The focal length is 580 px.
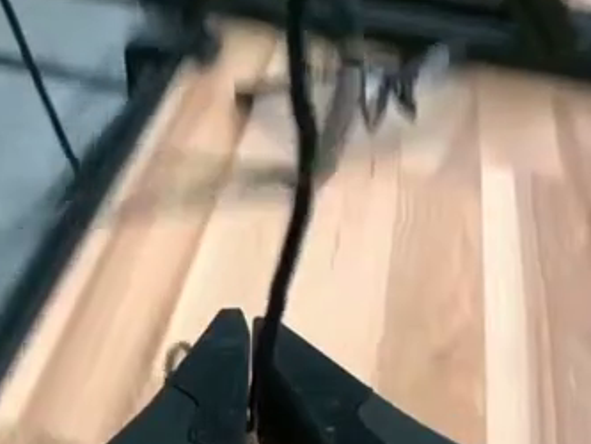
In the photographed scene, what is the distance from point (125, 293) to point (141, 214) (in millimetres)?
48

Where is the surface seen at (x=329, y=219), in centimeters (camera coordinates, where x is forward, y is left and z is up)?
(29.3, -1.5, 0.1)

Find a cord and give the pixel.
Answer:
(304, 183)

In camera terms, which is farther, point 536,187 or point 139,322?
point 536,187

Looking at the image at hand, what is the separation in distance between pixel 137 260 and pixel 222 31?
202 millimetres

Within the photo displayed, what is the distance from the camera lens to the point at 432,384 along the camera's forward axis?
0.242 metres

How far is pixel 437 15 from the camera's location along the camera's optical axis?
0.418 metres

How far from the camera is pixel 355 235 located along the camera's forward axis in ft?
0.948

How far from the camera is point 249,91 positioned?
0.343 meters

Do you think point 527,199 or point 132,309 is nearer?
point 132,309

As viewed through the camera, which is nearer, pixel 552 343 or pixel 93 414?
pixel 93 414

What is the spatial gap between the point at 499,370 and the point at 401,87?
15.8 cm

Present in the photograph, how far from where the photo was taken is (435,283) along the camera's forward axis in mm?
277

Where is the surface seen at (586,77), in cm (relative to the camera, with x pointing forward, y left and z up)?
(39.9, -18.0, 9.1)

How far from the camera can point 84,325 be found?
0.754 feet

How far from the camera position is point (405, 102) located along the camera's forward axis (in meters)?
0.335

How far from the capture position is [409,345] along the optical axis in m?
0.252

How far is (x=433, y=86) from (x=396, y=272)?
0.156 meters
